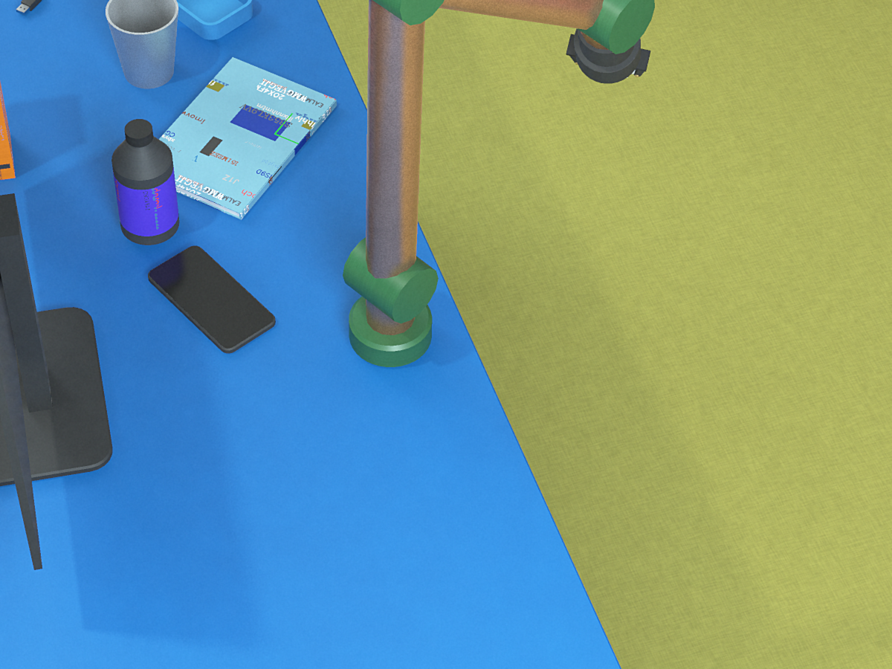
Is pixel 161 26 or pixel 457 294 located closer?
pixel 161 26

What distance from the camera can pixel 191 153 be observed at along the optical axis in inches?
101.01

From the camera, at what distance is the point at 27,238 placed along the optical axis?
98.05 inches

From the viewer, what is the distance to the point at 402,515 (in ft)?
7.417

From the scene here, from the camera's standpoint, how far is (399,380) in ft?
7.783

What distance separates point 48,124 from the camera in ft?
8.548

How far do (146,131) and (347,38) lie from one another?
1.649 meters

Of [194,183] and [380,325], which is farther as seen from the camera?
[194,183]

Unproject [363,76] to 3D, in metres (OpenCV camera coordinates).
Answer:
(-0.145, -0.456, 3.942)

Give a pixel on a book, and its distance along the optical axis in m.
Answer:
(241, 135), 2.585 m

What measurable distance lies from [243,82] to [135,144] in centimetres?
28.4

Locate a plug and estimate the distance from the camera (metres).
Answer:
[27, 6], 2.724 metres

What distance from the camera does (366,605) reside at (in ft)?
7.189

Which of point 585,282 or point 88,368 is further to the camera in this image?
point 585,282

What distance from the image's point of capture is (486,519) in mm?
2259

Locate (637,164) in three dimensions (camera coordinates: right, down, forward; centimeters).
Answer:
(32.7, -29.0, 381.6)

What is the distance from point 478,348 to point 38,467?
4.462 ft

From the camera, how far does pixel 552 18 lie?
213.2 centimetres

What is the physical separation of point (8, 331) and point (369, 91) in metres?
0.422
